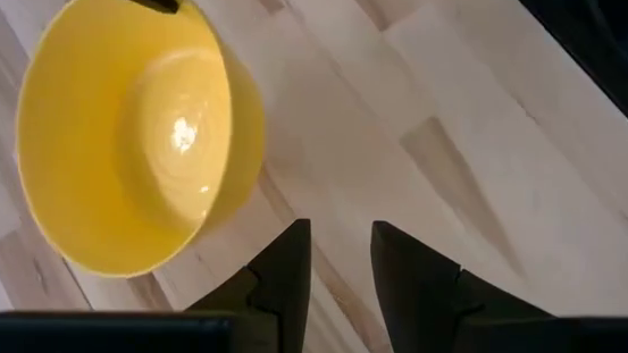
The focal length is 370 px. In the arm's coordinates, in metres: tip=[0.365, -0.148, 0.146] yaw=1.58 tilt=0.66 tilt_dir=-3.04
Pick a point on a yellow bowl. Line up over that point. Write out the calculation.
Yellow bowl: at (142, 120)
Where the gripper would land: (343, 271)
Gap right in the picture ~ -0.099 m
Gap up in the picture ~ 0.071 m
Picture right, in the arm's axes = (cos(yaw), sin(yaw)) = (cos(1.58), sin(1.58)) = (-0.009, 1.000)
Picture up, in the arm's axes = (-sin(yaw), cos(yaw)) = (-1.000, -0.009)
Move = gap right * picture right + gap up * picture up = -0.099 * (-0.009, 1.000) + 0.071 * (-1.000, -0.009) = (-0.070, -0.100) m
Goal = tip + move = (0.365, -0.148) + (-0.070, -0.100) = (0.295, -0.248) m
Length of the move = sqrt((-0.070)**2 + (-0.100)**2) = 0.122 m
Lined up before the move (within 0.02 m)? 0.122 >= 0.02, so no
